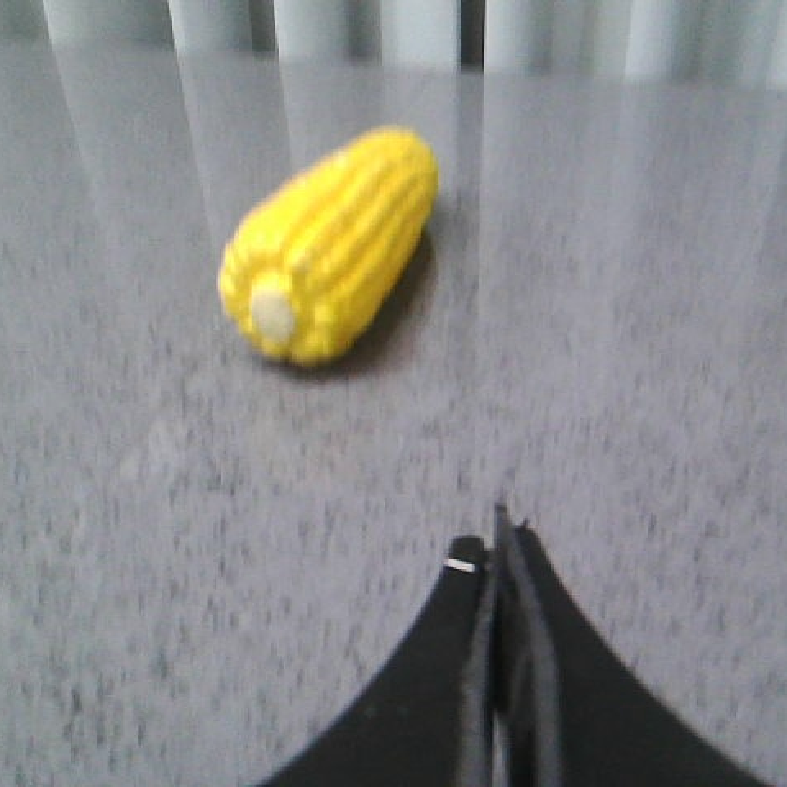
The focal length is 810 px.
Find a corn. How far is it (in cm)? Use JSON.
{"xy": [318, 253], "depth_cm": 25.2}
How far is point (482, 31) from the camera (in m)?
0.660
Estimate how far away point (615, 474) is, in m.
0.232
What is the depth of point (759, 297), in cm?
33.1
